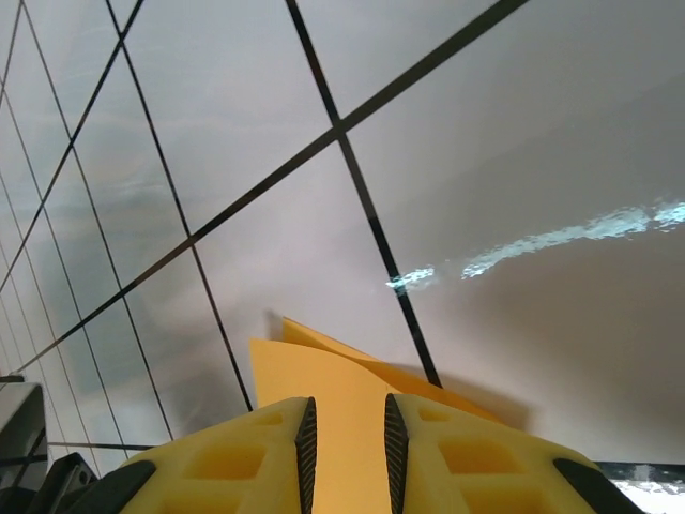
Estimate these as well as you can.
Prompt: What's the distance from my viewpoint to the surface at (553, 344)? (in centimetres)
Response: approximately 9.5 centimeters

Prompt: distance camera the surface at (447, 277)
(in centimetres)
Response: approximately 10.9 centimeters

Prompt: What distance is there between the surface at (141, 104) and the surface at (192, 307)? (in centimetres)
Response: approximately 9.8 centimeters

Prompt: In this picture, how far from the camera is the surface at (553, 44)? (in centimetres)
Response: approximately 8.3 centimeters

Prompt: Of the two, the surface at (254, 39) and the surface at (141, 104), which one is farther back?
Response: the surface at (141, 104)

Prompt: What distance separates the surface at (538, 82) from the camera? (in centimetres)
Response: approximately 8.6 centimeters

